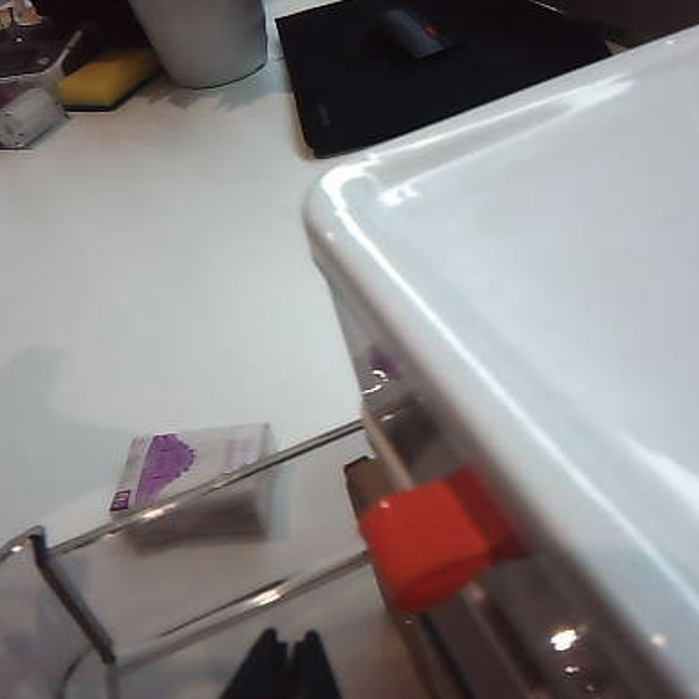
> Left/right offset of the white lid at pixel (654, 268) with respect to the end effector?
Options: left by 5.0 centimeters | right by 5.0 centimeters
right by 5.0 centimeters
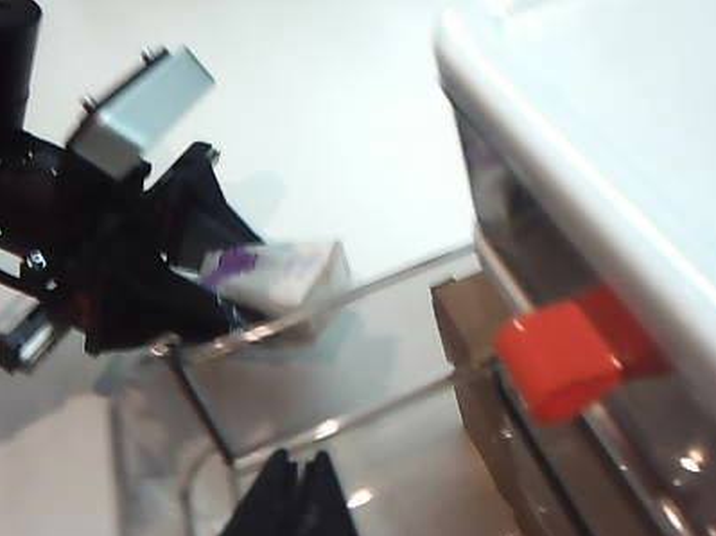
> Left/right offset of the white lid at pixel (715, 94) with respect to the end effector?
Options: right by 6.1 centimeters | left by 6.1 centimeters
right by 6.1 centimeters
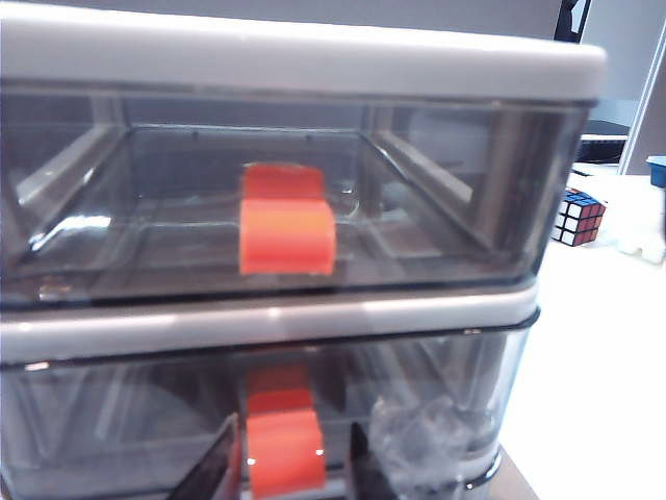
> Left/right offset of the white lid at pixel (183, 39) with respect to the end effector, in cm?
Left by 1.7 centimeters
